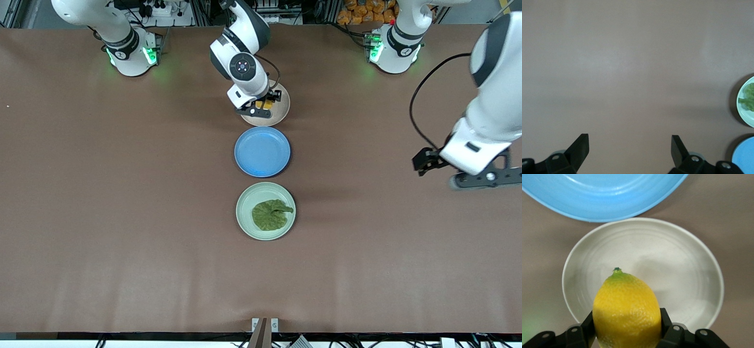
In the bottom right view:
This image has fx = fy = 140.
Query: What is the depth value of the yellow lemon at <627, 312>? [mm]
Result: The estimated depth of the yellow lemon at <627, 312> from the camera is 114 millimeters.
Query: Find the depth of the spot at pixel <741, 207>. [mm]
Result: The spot at pixel <741, 207> appears at a camera distance of 159 millimeters.
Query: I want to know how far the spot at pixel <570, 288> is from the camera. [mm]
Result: The depth of the spot at pixel <570, 288> is 216 millimeters.
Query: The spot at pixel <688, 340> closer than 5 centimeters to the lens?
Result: No.
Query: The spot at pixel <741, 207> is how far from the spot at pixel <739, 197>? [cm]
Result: The Euclidean distance from the spot at pixel <739, 197> to the spot at pixel <741, 207> measures 1.1 centimeters.
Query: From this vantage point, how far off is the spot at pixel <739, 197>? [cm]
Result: The estimated depth of the spot at pixel <739, 197> from the camera is 15.4 centimeters.
